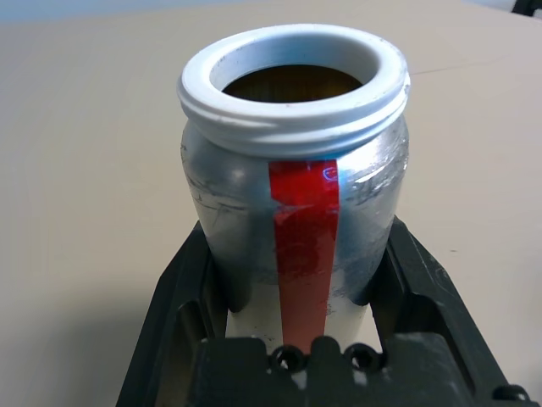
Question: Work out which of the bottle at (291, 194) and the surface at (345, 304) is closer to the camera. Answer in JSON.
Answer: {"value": "bottle at (291, 194)"}

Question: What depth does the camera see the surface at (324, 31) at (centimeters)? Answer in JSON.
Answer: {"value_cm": 8.2}

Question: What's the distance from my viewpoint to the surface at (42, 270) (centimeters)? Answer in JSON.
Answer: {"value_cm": 18.9}

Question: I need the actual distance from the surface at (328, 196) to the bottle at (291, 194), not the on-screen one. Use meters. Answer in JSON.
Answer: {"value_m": 0.007}

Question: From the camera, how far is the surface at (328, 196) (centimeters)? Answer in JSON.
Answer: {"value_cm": 6.5}

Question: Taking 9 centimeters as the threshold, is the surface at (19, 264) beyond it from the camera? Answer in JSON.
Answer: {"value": true}

